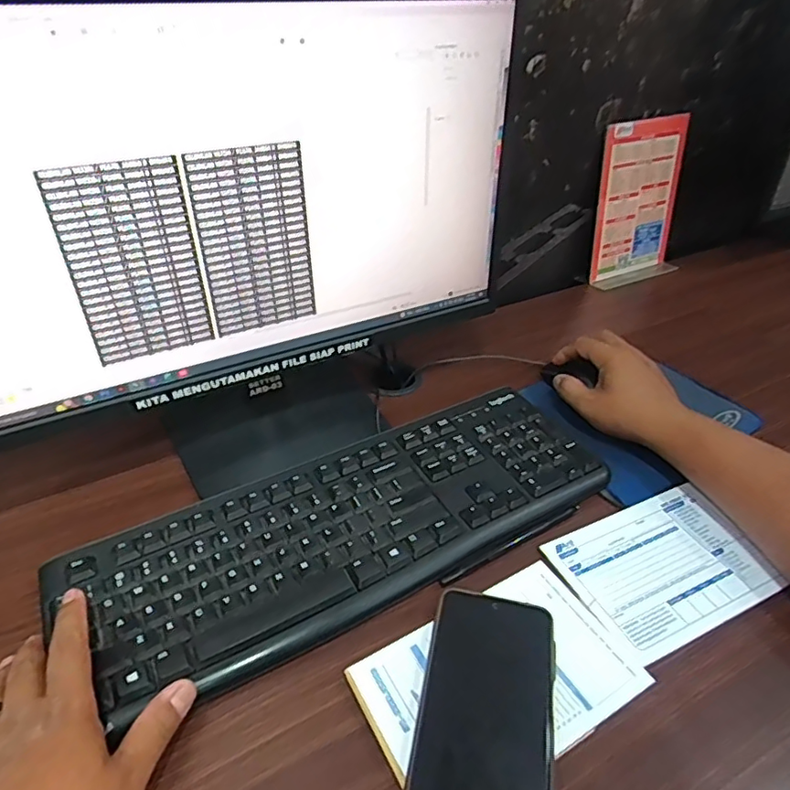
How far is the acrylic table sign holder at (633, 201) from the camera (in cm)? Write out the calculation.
Opposite edges: (647, 118), (630, 283)
Physical size ≈ 23.5 cm
Apparent size = √((647 − 630)² + (283 − 118)²) = 166 px
Focal length ≈ 560 px
Distance from the camera = focal length × physical size ÷ apparent size = 560 × 23.5 ÷ 166 = 79.3 cm
